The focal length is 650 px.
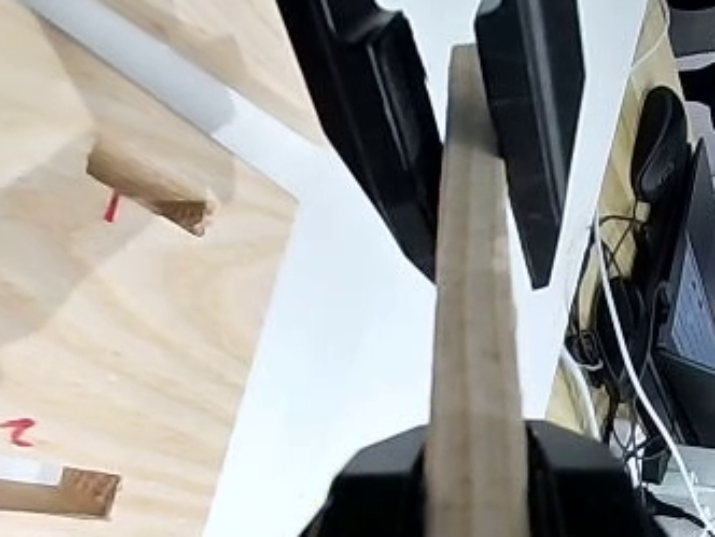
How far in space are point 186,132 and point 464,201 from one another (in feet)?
0.426

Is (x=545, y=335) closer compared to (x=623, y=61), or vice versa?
(x=545, y=335)

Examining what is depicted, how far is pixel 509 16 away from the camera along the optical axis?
0.358 feet

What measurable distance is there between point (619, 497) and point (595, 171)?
0.492 metres

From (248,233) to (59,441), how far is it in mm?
87

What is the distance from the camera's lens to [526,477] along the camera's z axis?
7.5cm

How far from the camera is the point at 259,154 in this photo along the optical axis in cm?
27.4

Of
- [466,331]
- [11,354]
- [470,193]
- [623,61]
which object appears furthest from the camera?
[623,61]

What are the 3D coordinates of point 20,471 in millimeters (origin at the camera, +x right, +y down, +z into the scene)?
(-86, 53, 181)

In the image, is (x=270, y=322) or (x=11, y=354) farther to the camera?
(x=270, y=322)

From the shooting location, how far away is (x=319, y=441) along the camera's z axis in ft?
0.933

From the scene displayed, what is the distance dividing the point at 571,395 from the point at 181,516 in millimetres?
381

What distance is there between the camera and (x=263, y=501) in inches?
10.33

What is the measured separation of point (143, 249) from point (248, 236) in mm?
37

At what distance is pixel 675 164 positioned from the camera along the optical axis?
62.5 cm

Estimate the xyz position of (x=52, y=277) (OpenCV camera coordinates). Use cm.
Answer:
(-7.8, 0.4, 19.1)

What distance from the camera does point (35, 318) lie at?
187mm

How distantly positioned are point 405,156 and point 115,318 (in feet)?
0.378

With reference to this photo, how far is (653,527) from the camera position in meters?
0.063

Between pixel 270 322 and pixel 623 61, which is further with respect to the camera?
pixel 623 61

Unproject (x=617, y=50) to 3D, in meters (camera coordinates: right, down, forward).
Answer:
(0.211, -0.176, 0.544)

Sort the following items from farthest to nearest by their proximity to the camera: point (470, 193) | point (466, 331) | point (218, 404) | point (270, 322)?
point (270, 322), point (218, 404), point (470, 193), point (466, 331)

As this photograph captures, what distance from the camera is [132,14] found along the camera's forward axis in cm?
24.1
